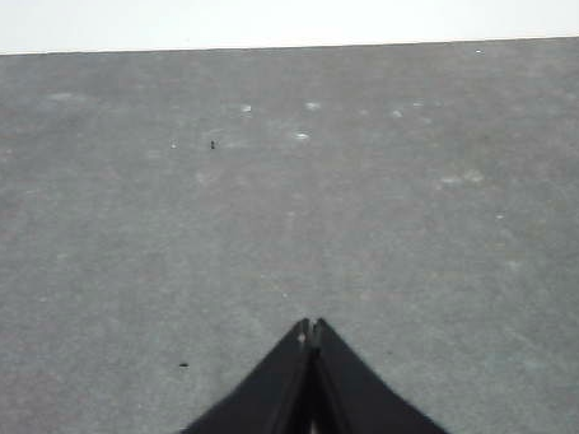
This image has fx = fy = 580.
Which sits closer to the camera, the point at 71,205 or the point at 275,395, in this frame? -> the point at 275,395
Say which is more distant from the camera: the point at 65,49 or the point at 496,203. -> the point at 65,49
How much extra distance from the camera does the point at 253,169 have compared with the point at 430,255? A rough figure will do. -> 100 millimetres
The point at 158,162 closer than 850 millimetres to the lens? Reply YES or NO. -> YES
If you measured straight from the point at 275,395 to the point at 496,203 with a ruler, what would you get? A rough figure will do. -> 343 millimetres
